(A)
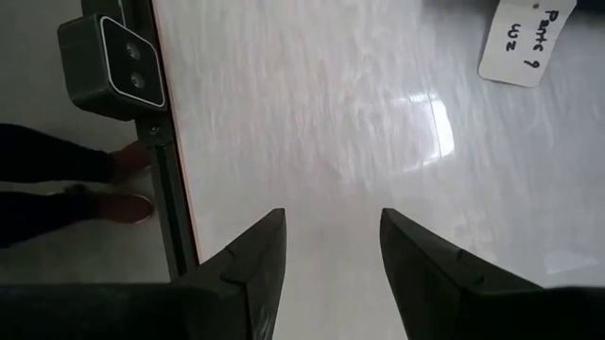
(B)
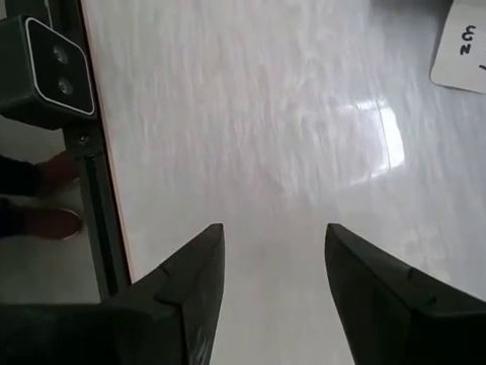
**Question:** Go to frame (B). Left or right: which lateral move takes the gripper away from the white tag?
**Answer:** Left.

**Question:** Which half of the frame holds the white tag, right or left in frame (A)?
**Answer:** Right.

